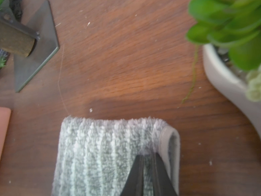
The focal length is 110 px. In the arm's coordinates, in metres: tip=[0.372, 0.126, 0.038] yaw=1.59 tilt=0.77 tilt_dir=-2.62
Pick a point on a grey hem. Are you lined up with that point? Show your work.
Grey hem: pixel (165, 139)
Spot straight below the gripper: (152, 153)
Offset right in the picture: about 0.020 m
Offset up in the picture: about 0.018 m
Picture right, in the arm's axes = (cos(yaw), sin(yaw)) = (cos(1.59), sin(1.59)) = (-0.019, 1.000)
Picture up, in the arm's axes = (-sin(yaw), cos(yaw)) = (-1.000, -0.019)
Move = offset right * picture right + offset up * picture up = 0.020 * (-0.019, 1.000) + 0.018 * (-1.000, -0.019) = (-0.018, 0.020) m
New position = tip + move = (0.372, 0.126) + (-0.018, 0.020) = (0.354, 0.146) m
Distance to move = sqrt((-0.018)^2 + 0.020^2) = 0.027 m
Lined up (within 0.02 m)? 0.027 >= 0.02, so no
